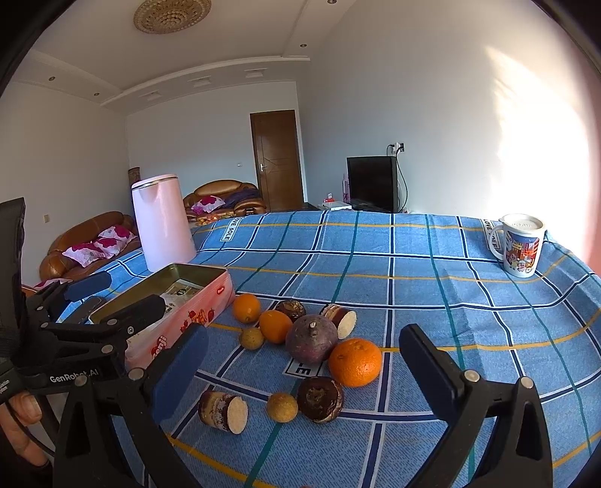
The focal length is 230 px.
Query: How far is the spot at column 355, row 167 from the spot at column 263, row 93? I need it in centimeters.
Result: 311.7 centimeters
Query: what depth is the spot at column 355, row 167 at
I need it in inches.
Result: 79.4 inches
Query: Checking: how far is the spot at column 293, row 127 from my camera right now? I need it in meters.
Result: 4.062 meters
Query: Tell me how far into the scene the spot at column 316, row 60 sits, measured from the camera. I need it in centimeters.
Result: 244.7 centimeters
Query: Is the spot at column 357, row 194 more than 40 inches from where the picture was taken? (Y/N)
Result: Y
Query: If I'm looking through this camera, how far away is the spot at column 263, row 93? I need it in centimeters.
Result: 360.9 centimeters
